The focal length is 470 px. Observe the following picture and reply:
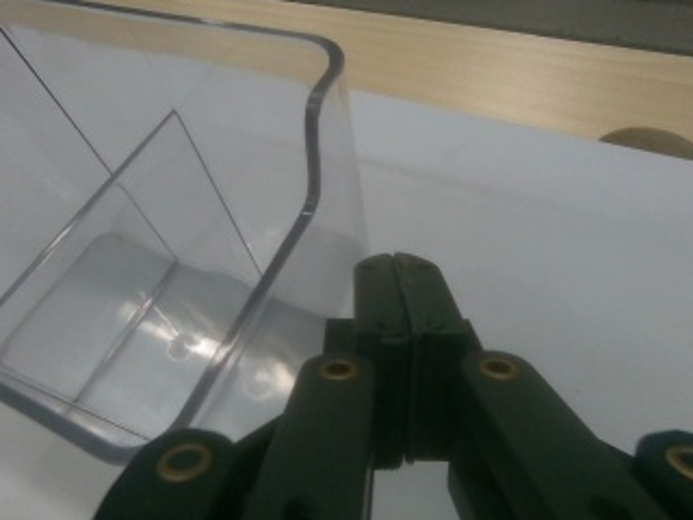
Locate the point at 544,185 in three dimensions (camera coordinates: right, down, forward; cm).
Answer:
(7.8, -2.9, 18.4)

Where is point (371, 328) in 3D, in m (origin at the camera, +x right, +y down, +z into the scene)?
(0.004, 0.011, 0.079)

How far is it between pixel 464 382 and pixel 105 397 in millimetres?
135

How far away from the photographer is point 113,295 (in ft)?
0.596

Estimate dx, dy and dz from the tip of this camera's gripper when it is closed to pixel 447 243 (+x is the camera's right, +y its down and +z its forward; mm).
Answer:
(28, -13, 62)

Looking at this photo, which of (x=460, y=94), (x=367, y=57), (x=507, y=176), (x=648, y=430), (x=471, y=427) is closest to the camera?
(x=471, y=427)

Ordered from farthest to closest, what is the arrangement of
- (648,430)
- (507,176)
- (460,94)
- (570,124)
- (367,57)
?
(367,57) → (460,94) → (570,124) → (507,176) → (648,430)

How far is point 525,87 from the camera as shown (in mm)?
247

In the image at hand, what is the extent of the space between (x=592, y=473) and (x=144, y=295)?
16.6 centimetres

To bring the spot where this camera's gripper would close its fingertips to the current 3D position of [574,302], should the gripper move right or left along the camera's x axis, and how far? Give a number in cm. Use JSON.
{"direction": "right", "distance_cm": 6.6}

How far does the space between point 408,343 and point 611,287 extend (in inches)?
4.45

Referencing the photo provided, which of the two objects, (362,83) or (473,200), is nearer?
(473,200)

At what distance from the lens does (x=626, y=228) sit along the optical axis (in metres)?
0.169

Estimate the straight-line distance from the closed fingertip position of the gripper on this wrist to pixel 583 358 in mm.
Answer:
76

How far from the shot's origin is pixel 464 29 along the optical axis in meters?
0.283

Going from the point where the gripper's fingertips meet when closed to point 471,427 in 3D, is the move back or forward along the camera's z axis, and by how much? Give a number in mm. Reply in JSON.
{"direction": "back", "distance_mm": 46}

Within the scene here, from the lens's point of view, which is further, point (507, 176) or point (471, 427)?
point (507, 176)

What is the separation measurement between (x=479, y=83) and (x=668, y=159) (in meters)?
0.104

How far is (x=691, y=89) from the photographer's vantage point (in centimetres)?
23.3

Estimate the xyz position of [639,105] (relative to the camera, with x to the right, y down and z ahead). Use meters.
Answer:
(0.145, -0.077, 0.230)

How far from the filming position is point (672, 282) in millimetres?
156

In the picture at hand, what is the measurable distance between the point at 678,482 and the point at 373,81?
0.248 metres

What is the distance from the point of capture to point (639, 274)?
0.159 m

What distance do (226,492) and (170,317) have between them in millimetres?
131

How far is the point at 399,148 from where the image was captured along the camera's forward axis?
0.205 metres

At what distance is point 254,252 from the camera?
18.6 cm

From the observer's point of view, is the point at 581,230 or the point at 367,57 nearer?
the point at 581,230
